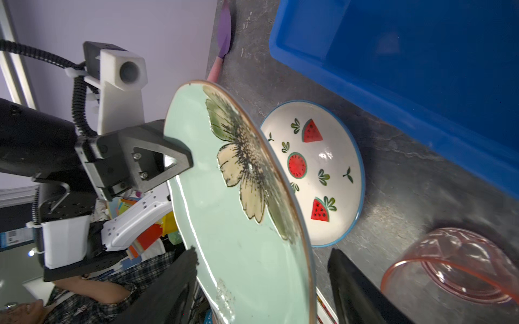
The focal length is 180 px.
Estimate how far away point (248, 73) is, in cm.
39.7
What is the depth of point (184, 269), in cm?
8.3
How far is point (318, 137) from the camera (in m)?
0.252
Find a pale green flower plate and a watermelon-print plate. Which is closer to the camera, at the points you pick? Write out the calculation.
Pale green flower plate: at (238, 217), depth ≈ 15.3 cm
Watermelon-print plate: at (310, 139), depth ≈ 26.3 cm
Compare the depths: 15.3 < 26.3
Closer to the camera: pale green flower plate
